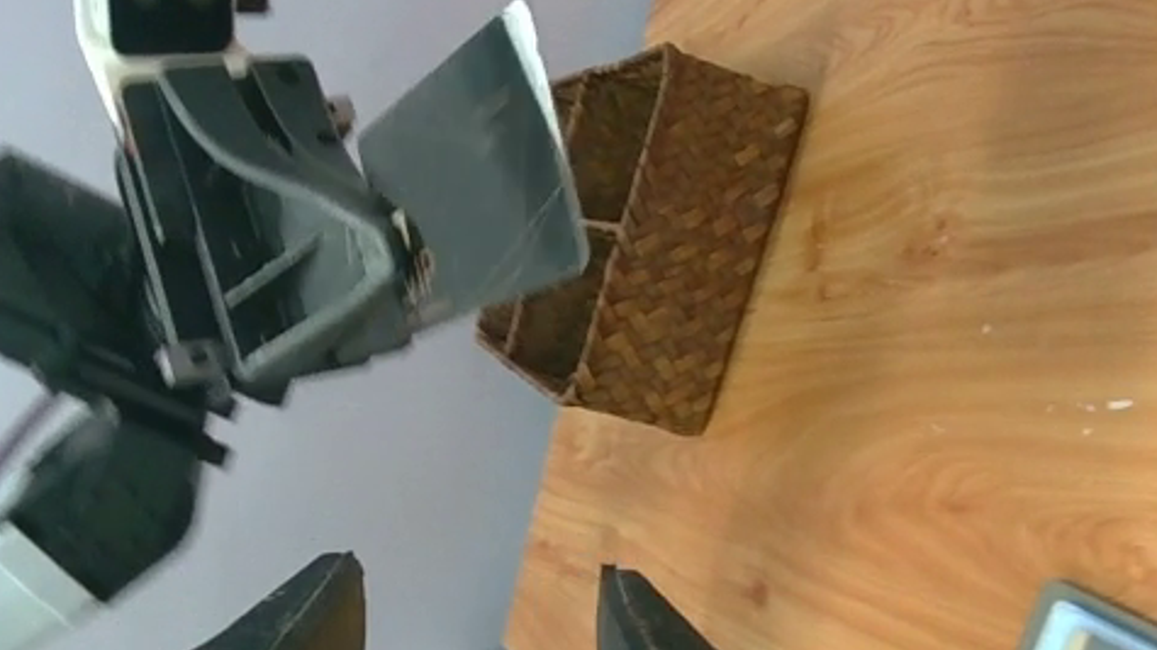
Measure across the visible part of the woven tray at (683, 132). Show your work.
Physical span: about 17.9 cm
Edge pixels: (582, 404), (697, 60)
Span in the image = sqrt((697 - 582)^2 + (404 - 60)^2) = 363 px
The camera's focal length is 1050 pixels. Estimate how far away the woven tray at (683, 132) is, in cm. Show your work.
Distance from the camera = focal length * physical span / span in the image = 1050 * 17.9 / 363 = 51.8 cm
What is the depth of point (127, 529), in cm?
40.7
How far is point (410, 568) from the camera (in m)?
0.849
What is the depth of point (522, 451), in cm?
85.1
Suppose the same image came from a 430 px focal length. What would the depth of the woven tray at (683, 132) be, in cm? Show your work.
Distance from the camera = focal length * physical span / span in the image = 430 * 17.9 / 363 = 21.2 cm
